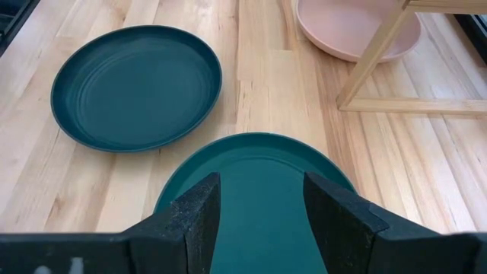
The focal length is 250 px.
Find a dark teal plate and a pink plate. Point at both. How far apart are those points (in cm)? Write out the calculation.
Dark teal plate: at (138, 86), depth: about 31.9 cm
Pink plate: at (340, 23), depth: about 41.5 cm
Gap in the image plane: about 32.7 cm
Depth gap = 41.5 - 31.9 = 9.6 cm
Straight-line distance = sqrt(gap in the image plane^2 + depth gap^2) = sqrt(32.7^2 + 9.6^2) = 34.1 cm
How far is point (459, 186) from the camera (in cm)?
28.1
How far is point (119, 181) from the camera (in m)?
0.265
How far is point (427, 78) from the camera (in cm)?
36.5
